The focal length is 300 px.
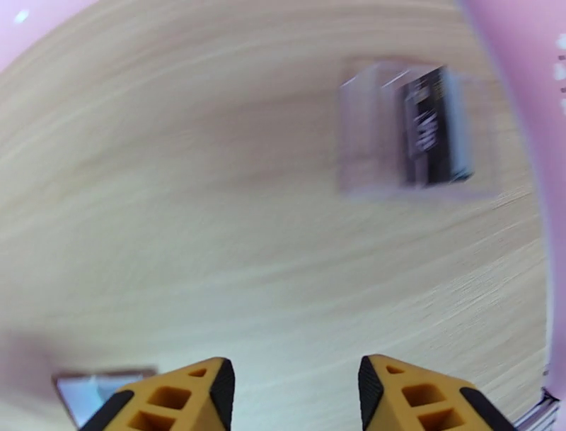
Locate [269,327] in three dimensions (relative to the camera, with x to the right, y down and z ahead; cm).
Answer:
(-1.9, 8.5, 23.2)

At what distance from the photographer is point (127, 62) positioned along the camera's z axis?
24.6 centimetres

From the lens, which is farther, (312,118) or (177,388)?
(312,118)

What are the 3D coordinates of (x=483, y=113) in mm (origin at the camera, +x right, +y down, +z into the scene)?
(211, -120, 259)

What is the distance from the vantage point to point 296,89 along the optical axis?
249mm

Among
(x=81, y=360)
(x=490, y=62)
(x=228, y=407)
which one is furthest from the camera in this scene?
(x=490, y=62)

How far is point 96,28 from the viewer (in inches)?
9.84

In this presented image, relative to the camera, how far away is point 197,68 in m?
0.248

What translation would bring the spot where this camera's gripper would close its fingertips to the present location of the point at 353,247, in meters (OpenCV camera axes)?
(0.047, -0.028, 0.150)

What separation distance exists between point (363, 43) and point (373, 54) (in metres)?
0.017

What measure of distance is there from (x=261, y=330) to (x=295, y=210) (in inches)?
4.01

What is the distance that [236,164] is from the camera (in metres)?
0.241

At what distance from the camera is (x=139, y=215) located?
234mm

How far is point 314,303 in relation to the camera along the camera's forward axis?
235mm

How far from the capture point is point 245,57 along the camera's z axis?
0.822ft

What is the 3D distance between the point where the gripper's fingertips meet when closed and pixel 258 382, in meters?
0.166

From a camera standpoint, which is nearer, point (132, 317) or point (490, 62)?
point (132, 317)

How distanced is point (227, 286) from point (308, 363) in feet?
0.309

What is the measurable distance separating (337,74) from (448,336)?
268 mm

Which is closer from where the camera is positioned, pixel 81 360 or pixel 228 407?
pixel 228 407

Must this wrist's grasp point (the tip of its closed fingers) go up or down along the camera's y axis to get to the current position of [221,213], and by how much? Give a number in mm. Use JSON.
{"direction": "up", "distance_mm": 57}

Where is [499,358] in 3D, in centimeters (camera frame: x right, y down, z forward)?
(22.8, 14.9, 23.7)

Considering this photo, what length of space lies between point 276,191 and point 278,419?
0.203 m

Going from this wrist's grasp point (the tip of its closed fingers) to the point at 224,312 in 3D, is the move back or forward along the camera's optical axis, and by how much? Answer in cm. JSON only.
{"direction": "forward", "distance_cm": 14.1}

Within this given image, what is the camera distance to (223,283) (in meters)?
0.233

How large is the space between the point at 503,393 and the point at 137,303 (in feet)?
1.345

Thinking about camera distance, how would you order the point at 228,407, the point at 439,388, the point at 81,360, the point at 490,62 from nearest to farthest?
1. the point at 439,388
2. the point at 228,407
3. the point at 81,360
4. the point at 490,62
